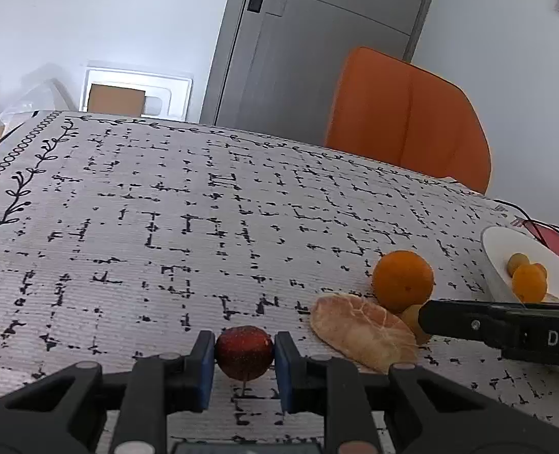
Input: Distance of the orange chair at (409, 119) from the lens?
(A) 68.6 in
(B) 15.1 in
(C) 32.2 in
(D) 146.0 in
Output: C
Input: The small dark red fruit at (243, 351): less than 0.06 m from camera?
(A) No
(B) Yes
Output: A
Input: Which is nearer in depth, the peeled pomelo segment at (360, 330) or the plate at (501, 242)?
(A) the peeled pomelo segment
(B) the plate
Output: A
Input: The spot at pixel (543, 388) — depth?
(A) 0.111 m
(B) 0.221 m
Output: B
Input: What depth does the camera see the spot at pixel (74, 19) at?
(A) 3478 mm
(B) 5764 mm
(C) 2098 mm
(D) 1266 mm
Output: D
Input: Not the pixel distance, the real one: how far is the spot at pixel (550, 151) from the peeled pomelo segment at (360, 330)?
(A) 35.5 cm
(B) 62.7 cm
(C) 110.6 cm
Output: C
